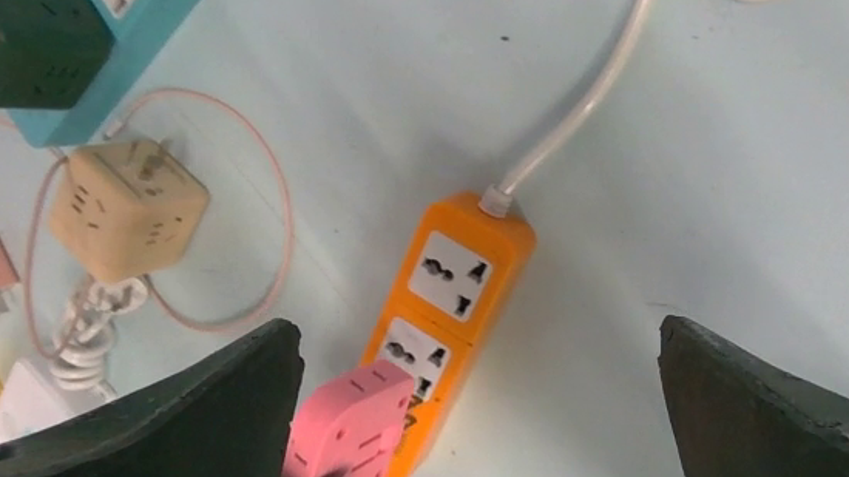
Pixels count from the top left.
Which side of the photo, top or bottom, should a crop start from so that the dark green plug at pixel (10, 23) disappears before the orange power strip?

Top.

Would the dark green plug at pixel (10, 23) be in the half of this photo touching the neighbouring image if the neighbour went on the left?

Yes.

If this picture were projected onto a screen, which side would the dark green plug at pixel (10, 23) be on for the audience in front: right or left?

Left.

